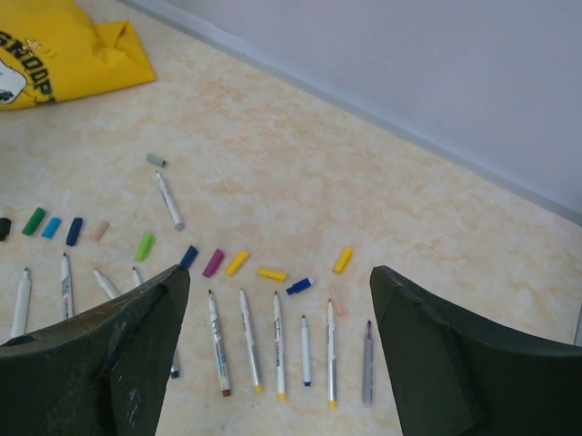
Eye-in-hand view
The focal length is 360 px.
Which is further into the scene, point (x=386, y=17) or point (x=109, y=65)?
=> point (x=109, y=65)
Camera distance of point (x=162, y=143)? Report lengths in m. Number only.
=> 0.589
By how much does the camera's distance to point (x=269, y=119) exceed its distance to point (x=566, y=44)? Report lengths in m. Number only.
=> 0.198
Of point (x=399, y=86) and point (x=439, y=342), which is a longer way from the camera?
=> point (x=399, y=86)
